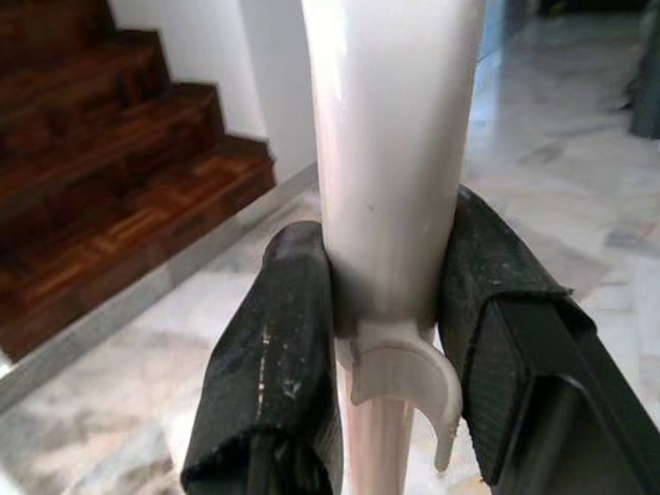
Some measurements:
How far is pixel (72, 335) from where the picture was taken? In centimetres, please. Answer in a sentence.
Pixel (72, 335) appears at a camera distance of 116.2 cm.
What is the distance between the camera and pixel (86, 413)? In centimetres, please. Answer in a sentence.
The estimated depth of pixel (86, 413) from the camera is 105.4 cm.
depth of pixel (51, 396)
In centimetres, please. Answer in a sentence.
Measured from the camera, pixel (51, 396) is 110.7 cm away.
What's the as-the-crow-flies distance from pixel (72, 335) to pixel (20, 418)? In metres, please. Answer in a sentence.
The actual distance between pixel (72, 335) and pixel (20, 418) is close to 0.199 m.
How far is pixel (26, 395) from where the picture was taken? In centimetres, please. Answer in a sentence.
From the viewpoint of this photo, pixel (26, 395) is 110.6 cm away.
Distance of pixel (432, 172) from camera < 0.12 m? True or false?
true
